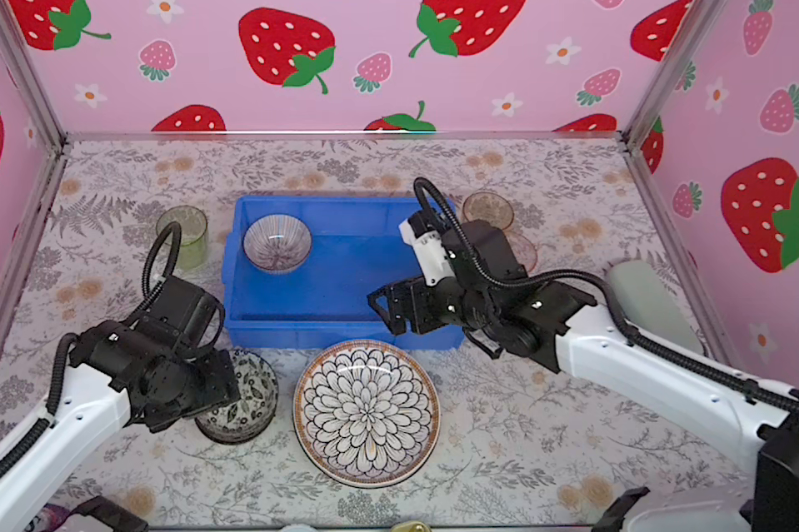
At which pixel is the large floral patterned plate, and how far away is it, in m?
(367, 414), 0.866 m
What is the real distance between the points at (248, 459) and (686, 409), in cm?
56.3
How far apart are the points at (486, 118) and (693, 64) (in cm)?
37.2
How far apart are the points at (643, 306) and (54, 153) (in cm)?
113.5
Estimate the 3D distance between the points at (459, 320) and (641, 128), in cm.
77.8
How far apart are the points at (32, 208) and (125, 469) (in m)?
0.576
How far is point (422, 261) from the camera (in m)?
0.759
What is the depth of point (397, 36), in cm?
111.1
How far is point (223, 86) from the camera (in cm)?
118.7
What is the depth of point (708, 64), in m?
1.070
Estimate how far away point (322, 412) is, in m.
0.867
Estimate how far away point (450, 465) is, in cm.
83.6
